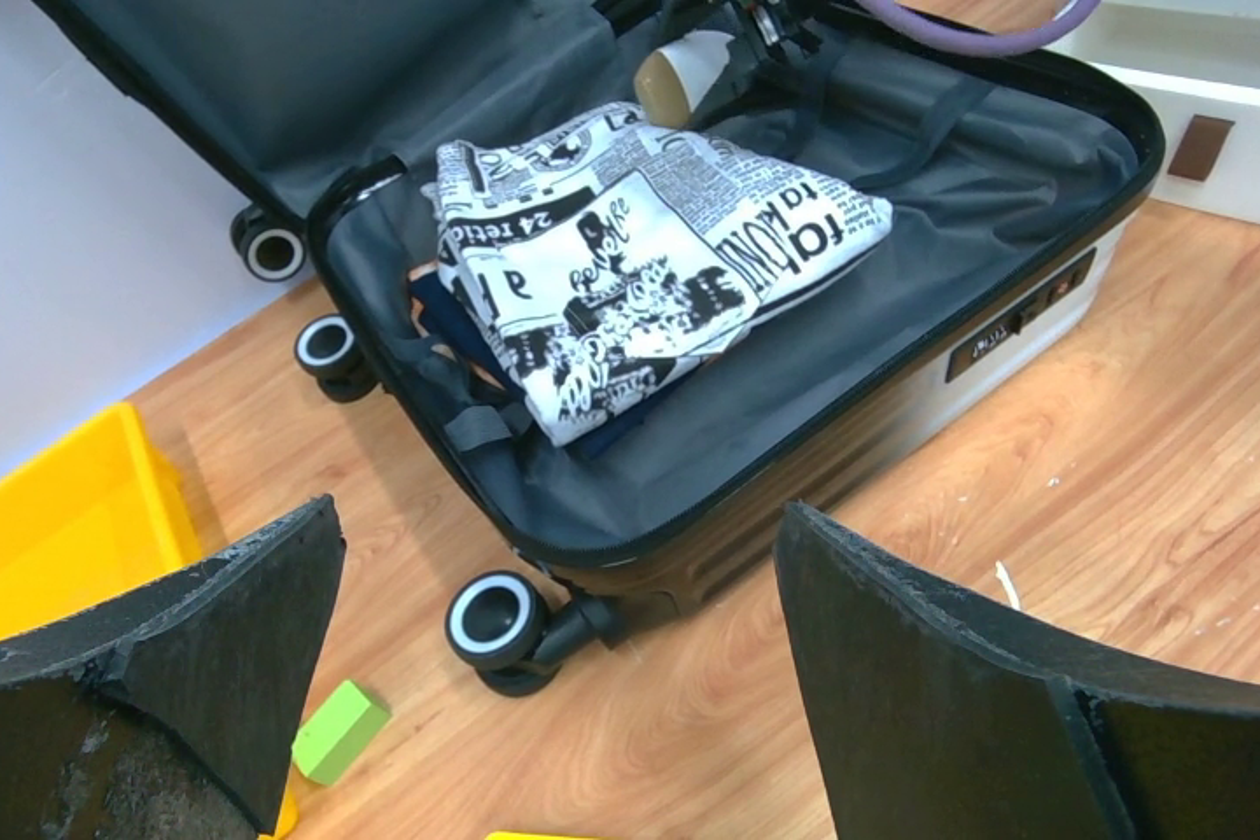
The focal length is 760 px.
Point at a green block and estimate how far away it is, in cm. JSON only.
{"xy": [338, 728], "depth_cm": 41.3}
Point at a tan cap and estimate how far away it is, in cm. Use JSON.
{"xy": [678, 72], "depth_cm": 49.3}
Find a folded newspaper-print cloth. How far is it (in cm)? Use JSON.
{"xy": [651, 245], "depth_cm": 45.9}
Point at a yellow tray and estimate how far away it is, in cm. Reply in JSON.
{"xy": [20, 545], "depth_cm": 59.3}
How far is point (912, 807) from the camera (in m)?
0.092
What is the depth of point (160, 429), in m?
0.652
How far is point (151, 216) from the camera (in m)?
0.631
